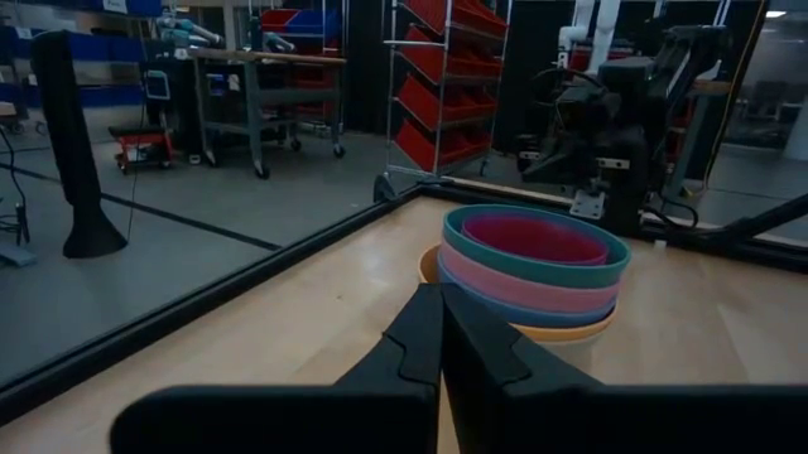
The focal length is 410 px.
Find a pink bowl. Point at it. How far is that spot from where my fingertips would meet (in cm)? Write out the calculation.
Where the fingertips would meet: pixel (445, 302), depth: about 11.0 cm
Pink bowl: pixel (534, 295), depth: about 26.8 cm
Ahead = object depth - fingertip depth = 26.8 - 11.0 = 15.8 cm
Right of the fingertips: about 7.4 cm
Down from the fingertips: about 2.3 cm
Straight-line distance = sqrt(ahead^2 + right^2 + down^2) = sqrt(15.8^2 + 7.4^2 + 2.3^2) = 17.6 cm
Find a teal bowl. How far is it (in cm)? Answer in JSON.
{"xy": [571, 276], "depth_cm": 26.2}
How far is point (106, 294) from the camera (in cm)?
176.5
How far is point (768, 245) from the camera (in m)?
0.632
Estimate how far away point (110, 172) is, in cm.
343.1
